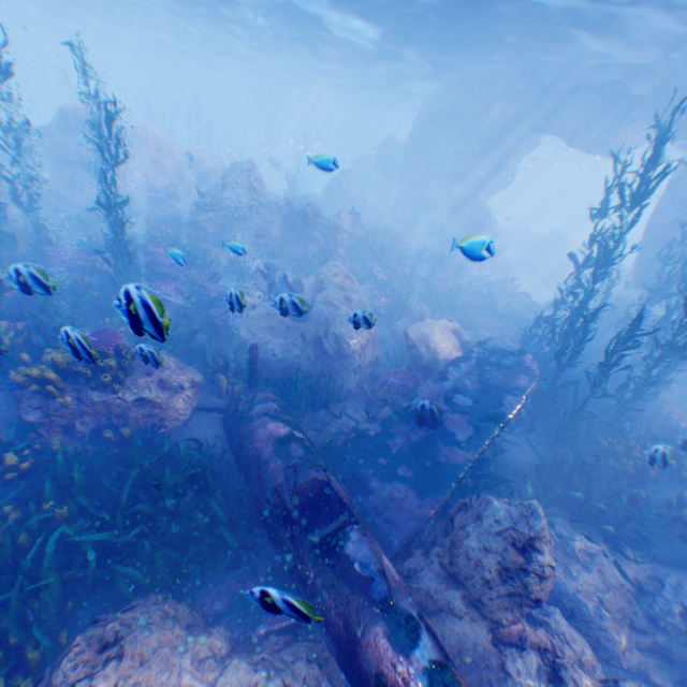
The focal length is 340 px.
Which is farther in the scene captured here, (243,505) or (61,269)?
(61,269)

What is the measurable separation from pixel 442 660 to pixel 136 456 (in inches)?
225

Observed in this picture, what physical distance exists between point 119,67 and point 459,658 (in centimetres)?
11061

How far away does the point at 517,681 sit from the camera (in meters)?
4.09

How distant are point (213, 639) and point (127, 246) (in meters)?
11.1

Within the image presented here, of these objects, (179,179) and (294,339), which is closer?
(294,339)

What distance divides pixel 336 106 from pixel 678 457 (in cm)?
6520

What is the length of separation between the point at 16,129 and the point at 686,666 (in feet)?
69.2

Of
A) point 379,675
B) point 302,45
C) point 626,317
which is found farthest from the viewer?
point 302,45

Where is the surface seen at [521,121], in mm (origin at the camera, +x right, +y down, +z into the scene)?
(11596, -14469, 22422)

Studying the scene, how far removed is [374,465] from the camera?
7.07m

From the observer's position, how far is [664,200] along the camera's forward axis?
18.7m

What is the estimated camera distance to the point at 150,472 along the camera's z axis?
6.07 metres

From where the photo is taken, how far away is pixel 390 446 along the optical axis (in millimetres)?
7426

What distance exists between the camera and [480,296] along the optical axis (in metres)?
19.7

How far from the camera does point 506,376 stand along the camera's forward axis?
8.31 metres

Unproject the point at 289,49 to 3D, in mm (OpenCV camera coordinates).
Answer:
(-4596, -24893, 29125)

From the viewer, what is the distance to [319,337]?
10625 millimetres

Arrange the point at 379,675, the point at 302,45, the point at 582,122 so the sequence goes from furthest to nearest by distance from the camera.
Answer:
the point at 302,45 → the point at 582,122 → the point at 379,675

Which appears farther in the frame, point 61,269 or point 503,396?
point 61,269

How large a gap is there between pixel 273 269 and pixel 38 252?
905cm

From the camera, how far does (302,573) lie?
451 centimetres

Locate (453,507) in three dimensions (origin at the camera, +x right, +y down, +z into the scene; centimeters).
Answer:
(167, 248, 521)
